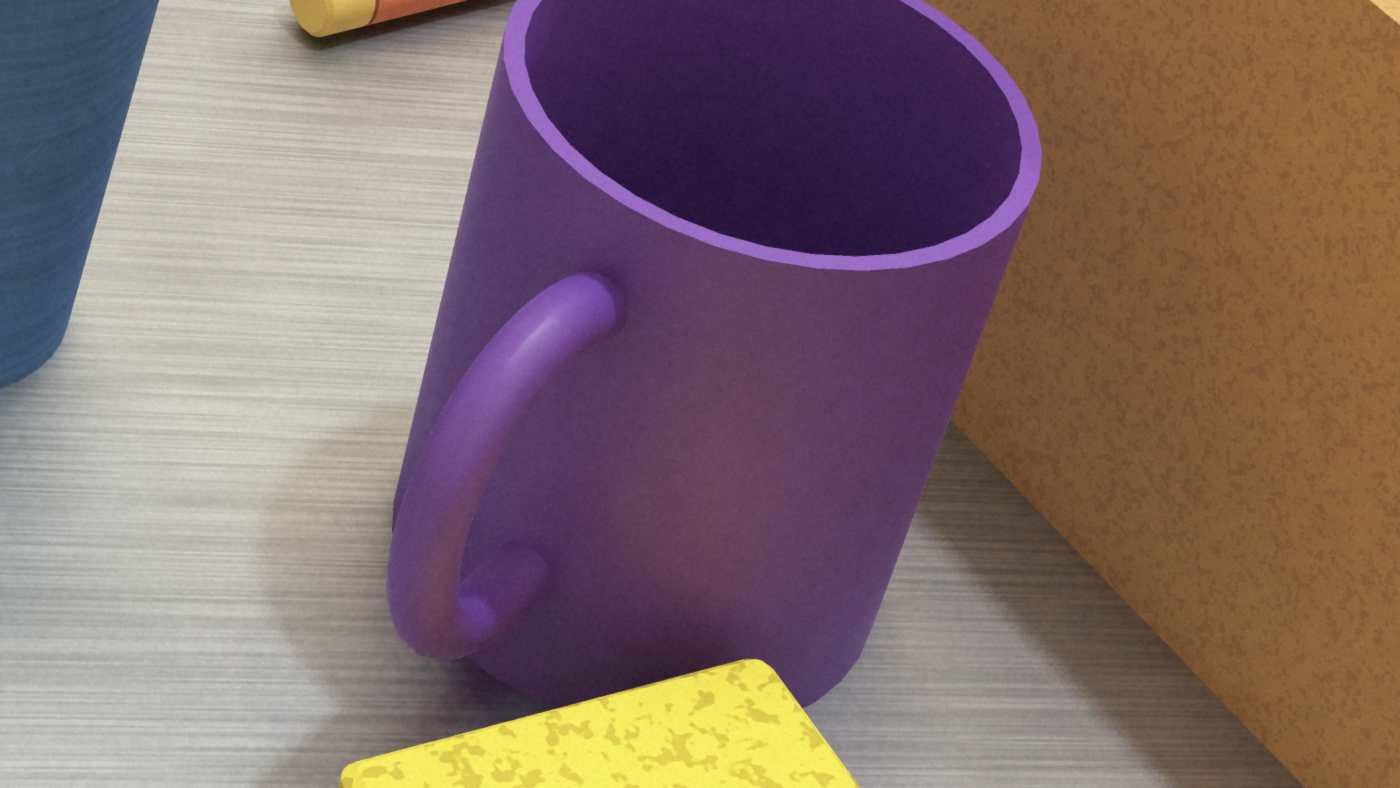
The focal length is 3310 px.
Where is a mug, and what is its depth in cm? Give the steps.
Location: (698, 349)
Opposite edges: (444, 285), (954, 405)
Size in the image = √((954 - 444)² + (405 - 285)²) = 524 px
Real size ≈ 7.7 cm
Distance from the camera = focal length · real size / size in the image = 3310 · 7.7 / 524 = 48.6 cm
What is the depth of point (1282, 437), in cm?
51.2
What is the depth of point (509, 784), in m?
0.454
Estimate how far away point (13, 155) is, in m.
0.488
